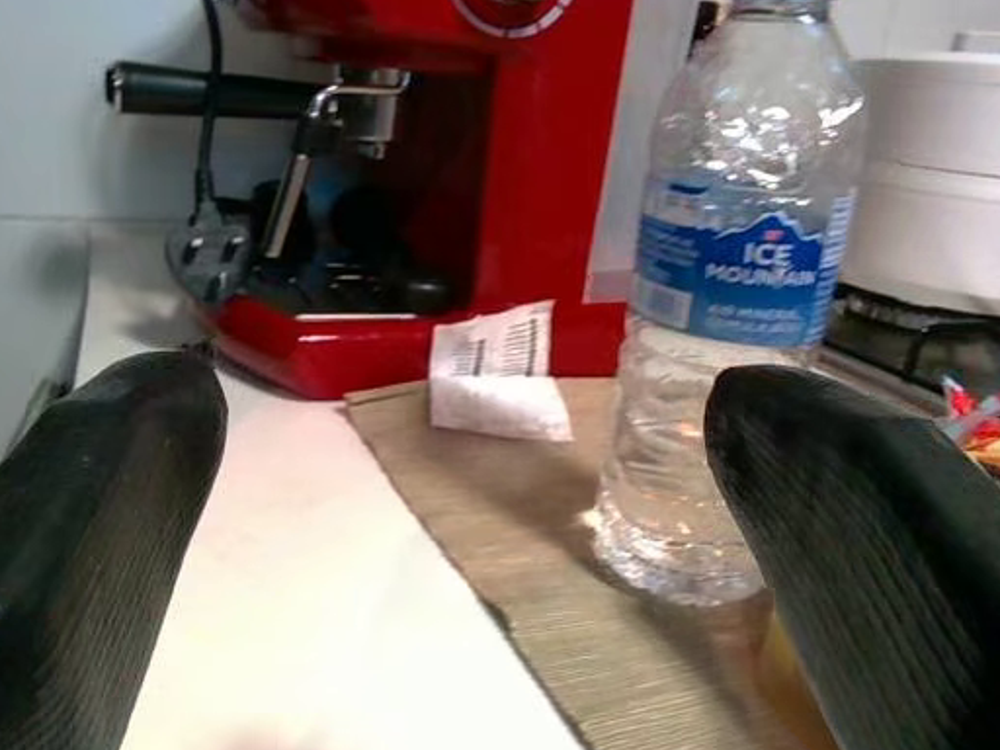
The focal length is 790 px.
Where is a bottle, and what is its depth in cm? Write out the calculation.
Location: (754, 168)
Endpoints: (638, 258), (833, 287)
Apparent size = sqrt((833 - 638)**2 + (287 - 258)**2) = 197 px
True size ~ 5.7 cm
Depth = focal length * true size / apparent size = 790 * 5.7 / 197 = 22.9 cm
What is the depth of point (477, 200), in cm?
42.2
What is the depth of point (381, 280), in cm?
46.4
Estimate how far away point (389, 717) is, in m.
0.217
